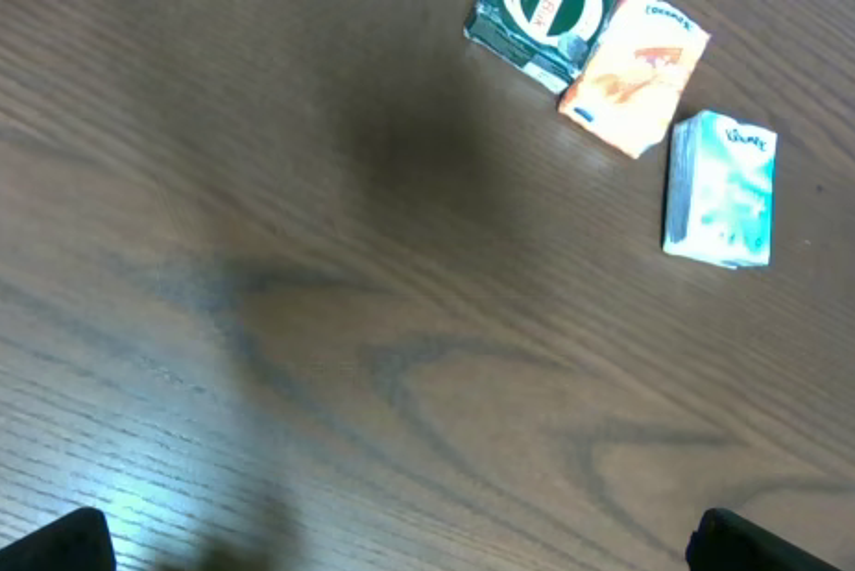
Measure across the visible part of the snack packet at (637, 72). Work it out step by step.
Physical size ≈ 5.2 cm
Opposite edges: (594, 48), (679, 97)
Apparent size = √((679 - 594)² + (97 - 48)²) = 98 px
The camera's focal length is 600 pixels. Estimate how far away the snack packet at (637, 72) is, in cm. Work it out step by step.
Depth = focal length × physical size / apparent size = 600 × 5.2 / 98 = 31.8 cm
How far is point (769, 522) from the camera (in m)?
0.34
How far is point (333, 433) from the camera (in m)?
0.28
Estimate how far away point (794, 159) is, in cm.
35.8
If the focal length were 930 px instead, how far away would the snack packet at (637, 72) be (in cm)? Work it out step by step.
Depth = focal length × physical size / apparent size = 930 × 5.2 / 98 = 49.3 cm
